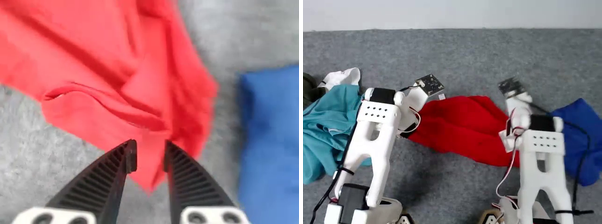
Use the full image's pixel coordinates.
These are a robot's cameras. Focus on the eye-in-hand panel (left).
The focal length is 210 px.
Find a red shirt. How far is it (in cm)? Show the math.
Pixel: (108, 70)
Endpoints: (29, 95), (215, 95)
Size in pixels = 215 - 29 = 186 px
Real size ~ 16.3 cm
Depth = focal length * real size / size in pixels = 210 * 16.3 / 186 = 18.4 cm
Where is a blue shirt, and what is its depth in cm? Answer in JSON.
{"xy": [271, 140], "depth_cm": 18.2}
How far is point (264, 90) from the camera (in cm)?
17.0
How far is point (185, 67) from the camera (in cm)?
17.7
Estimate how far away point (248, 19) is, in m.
0.185
